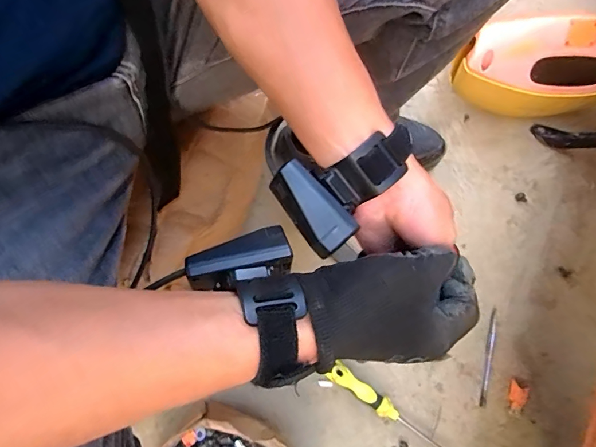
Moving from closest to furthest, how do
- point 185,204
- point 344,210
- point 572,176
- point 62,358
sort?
1. point 62,358
2. point 344,210
3. point 185,204
4. point 572,176

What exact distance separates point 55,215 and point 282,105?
0.169 metres

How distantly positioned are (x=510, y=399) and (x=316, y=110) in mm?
550

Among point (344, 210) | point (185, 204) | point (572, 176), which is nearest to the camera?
point (344, 210)

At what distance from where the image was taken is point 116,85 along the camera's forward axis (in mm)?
287

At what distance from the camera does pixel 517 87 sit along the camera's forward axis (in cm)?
64.2

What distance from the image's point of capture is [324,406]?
59.5cm

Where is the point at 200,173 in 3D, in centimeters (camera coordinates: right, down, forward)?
(-11.8, -6.0, 48.9)

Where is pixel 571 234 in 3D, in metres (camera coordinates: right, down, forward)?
(0.443, 0.016, 0.699)

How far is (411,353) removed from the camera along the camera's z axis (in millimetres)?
256

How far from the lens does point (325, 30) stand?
25.9cm

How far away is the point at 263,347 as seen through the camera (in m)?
0.209

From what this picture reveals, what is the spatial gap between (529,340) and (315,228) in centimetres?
51.3

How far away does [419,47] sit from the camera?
37.3 centimetres

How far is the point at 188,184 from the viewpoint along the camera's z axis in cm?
48.1

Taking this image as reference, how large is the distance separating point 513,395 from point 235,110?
55.6 cm

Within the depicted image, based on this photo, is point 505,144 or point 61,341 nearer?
point 61,341

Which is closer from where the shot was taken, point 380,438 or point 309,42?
point 309,42

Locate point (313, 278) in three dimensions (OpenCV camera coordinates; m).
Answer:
(0.009, 0.031, 0.239)

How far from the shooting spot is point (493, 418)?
607 mm

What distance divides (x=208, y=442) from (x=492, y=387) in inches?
16.07

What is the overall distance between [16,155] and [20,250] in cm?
6.6

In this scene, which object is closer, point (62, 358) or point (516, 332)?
point (62, 358)
